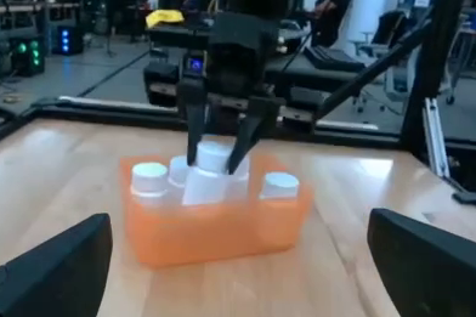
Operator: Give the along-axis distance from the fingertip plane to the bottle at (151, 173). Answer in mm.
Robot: About 265 mm along the axis.
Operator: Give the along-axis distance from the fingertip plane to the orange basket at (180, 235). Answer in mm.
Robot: About 216 mm along the axis.
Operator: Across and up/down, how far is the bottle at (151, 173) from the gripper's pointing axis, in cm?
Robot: Go 6.1 cm left and 9.6 cm down.
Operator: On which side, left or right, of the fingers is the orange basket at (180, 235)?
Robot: I'm going with left.
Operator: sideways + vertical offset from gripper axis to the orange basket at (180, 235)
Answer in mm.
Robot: Go 30 mm left and 136 mm down.
